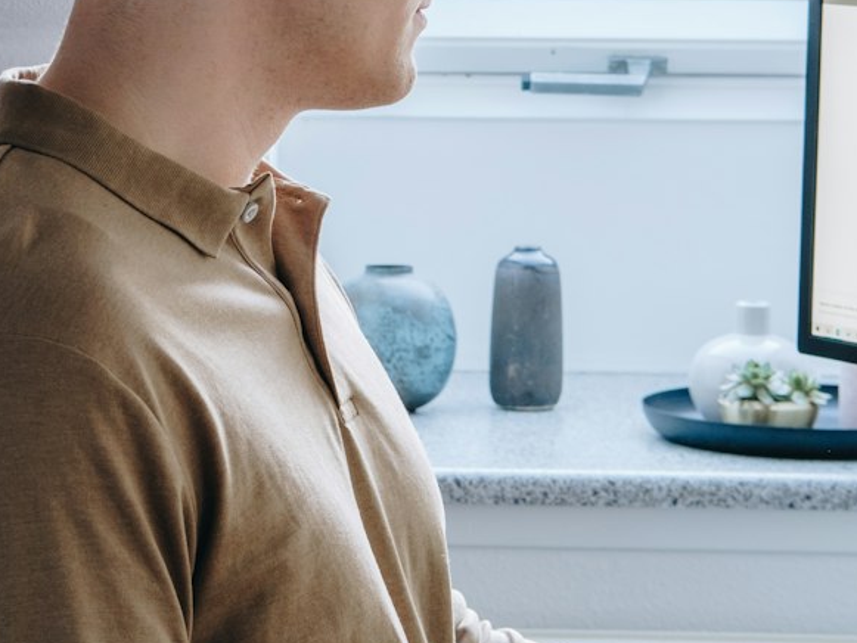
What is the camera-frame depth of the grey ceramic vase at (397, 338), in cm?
198.4
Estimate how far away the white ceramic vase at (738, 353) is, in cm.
197.1
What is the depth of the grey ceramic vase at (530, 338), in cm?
205.9
